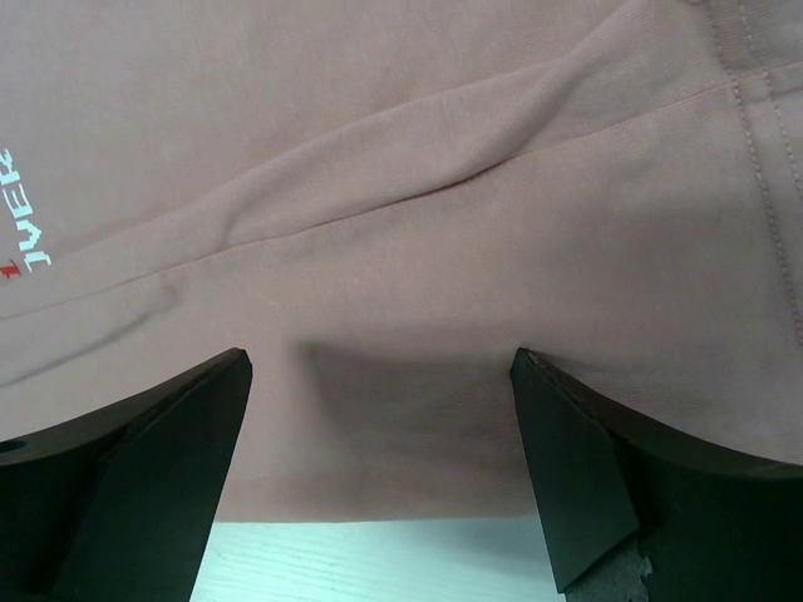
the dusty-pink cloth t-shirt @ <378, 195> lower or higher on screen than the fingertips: higher
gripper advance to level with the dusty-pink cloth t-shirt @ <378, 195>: 4.1 cm
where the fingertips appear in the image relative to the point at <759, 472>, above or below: above
